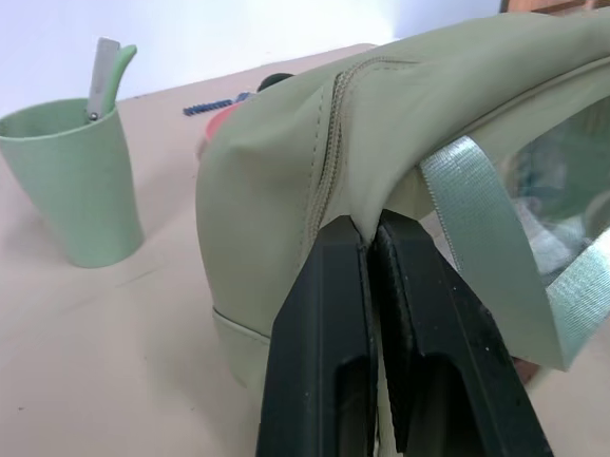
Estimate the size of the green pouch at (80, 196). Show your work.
Actual size: about 12.0 cm
Edge pixels: (49, 103), (103, 265)
Size in the image = sqrt((103 - 49)^2 + (265 - 103)^2) = 171 px
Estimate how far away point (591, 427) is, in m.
0.20
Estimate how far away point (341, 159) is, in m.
0.11
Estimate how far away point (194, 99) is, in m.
0.62
